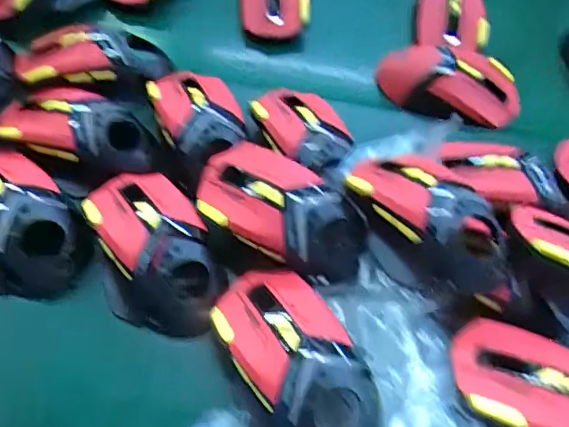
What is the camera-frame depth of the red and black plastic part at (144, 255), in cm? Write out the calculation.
Edges: (132, 173), (182, 338)
Actual size across the line of sight: about 11.2 cm
Apparent size = sqrt((182 - 132)^2 + (338 - 173)^2) = 172 px
Focal length: about 500 px
Depth = focal length * actual size / apparent size = 500 * 11.2 / 172 = 32.6 cm
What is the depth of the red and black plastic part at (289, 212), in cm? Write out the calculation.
Edges: (202, 171), (362, 250)
Actual size across the line of sight: about 11.6 cm
Apparent size = sqrt((362 - 202)^2 + (250 - 171)^2) = 178 px
Depth = focal length * actual size / apparent size = 500 * 11.6 / 178 = 32.6 cm
